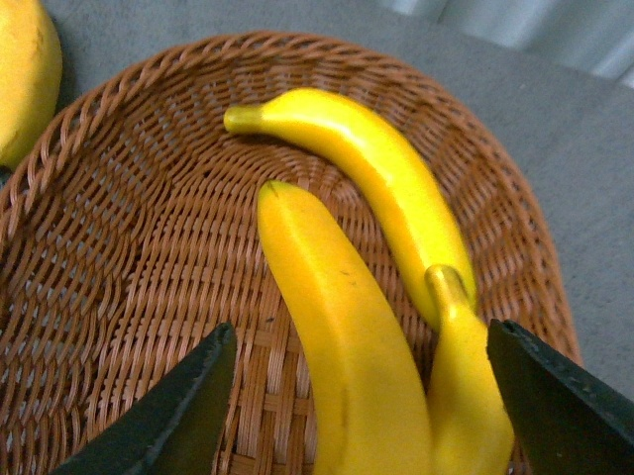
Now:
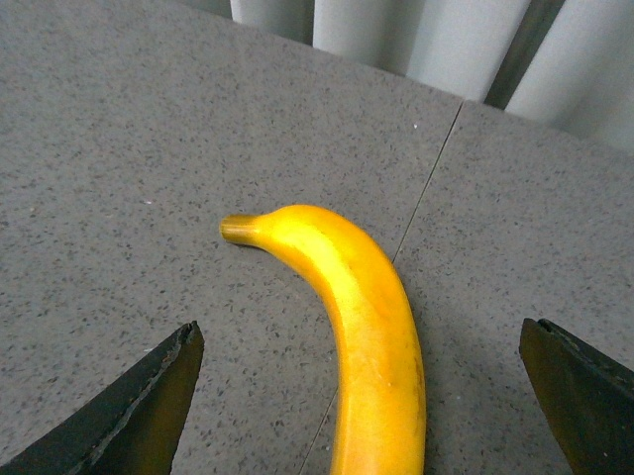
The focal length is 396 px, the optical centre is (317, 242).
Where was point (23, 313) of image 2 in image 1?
out of view
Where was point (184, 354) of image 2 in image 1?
on the gripper
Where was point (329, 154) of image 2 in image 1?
out of view
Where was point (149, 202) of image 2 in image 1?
out of view
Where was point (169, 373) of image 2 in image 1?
on the gripper
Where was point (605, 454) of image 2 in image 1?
on the gripper
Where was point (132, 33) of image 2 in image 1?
out of view
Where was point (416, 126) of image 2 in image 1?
out of view
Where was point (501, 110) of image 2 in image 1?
out of view
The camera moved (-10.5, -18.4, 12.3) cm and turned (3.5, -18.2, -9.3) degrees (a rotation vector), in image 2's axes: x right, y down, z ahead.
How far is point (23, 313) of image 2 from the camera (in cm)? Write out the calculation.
In image 1: out of view, so can't triangulate
Depth ≈ 20.9 cm
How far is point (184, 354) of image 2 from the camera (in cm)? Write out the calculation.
In image 1: it moves with the camera, so can't triangulate
Depth ≈ 8.4 cm
